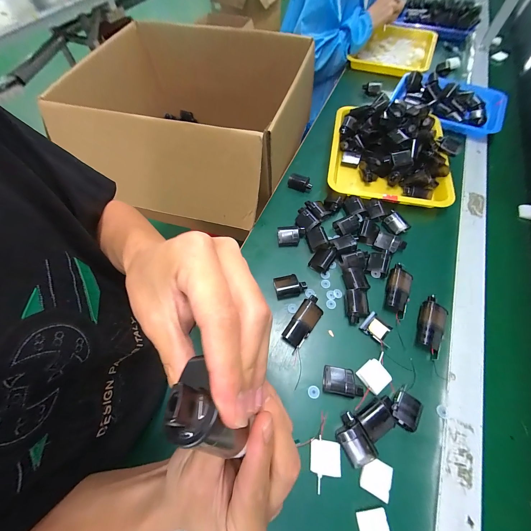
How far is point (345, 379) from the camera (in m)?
0.331
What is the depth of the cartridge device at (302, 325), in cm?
38.5
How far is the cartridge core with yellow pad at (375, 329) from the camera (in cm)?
37.3
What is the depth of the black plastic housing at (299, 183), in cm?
54.2
